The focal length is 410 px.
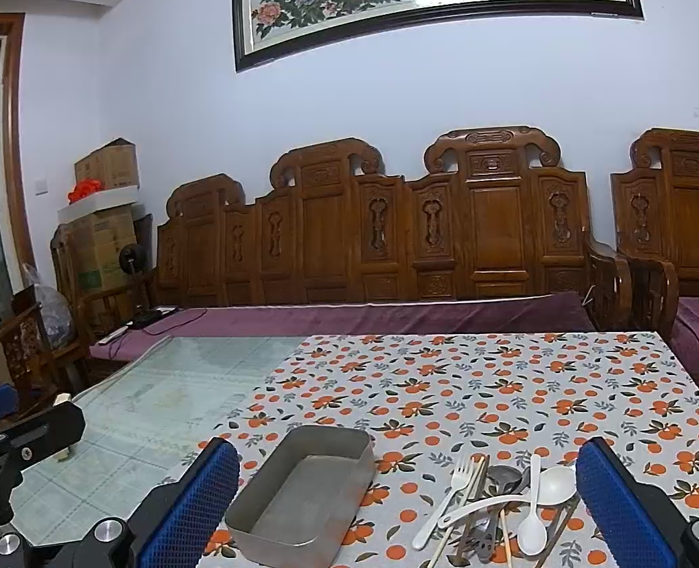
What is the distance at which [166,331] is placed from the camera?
1.703 m

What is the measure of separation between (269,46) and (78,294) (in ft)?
5.001

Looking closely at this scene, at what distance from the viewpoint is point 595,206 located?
136.8 cm

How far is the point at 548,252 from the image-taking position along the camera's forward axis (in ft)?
4.567

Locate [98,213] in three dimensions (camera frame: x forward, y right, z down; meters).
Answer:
(1.902, -1.350, -0.404)

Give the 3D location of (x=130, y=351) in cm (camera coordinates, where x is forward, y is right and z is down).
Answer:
(151.6, -90.6, 24.7)

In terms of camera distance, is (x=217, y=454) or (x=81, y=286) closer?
(x=217, y=454)

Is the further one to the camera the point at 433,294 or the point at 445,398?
the point at 433,294

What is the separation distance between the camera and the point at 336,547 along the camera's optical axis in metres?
0.380

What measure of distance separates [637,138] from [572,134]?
26.7cm

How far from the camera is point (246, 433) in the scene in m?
0.655

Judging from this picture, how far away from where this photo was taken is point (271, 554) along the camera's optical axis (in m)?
0.360

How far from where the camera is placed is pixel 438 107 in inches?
60.14

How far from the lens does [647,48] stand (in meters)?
1.120

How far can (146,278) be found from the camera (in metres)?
2.077

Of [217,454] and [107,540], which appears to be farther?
[217,454]

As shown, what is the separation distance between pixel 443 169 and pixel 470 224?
9.84 inches

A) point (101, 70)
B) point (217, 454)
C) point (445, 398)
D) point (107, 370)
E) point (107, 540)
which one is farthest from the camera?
point (101, 70)

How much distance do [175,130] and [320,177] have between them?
988 millimetres

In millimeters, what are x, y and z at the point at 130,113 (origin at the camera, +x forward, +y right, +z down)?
(2152, -1380, -1067)

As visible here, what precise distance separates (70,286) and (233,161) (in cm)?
108.7

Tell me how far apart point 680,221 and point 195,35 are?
8.070ft

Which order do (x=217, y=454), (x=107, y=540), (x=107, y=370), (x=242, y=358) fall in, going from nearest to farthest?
(x=107, y=540) → (x=217, y=454) → (x=242, y=358) → (x=107, y=370)
